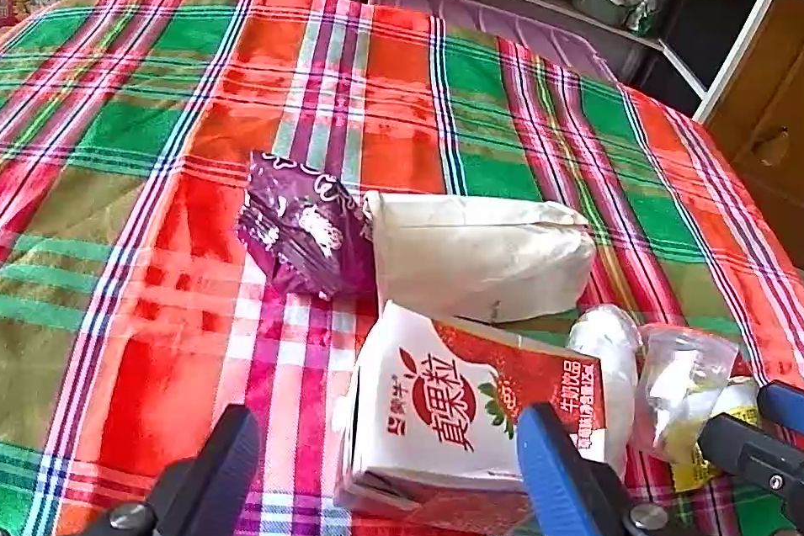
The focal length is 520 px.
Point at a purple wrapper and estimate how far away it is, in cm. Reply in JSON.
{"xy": [306, 230], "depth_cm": 14.9}
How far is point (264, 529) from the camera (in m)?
0.128
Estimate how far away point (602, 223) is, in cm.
25.8
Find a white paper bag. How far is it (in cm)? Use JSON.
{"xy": [478, 252], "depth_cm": 17.2}
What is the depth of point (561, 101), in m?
0.341
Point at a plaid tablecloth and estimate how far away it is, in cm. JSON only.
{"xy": [15, 247], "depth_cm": 16.1}
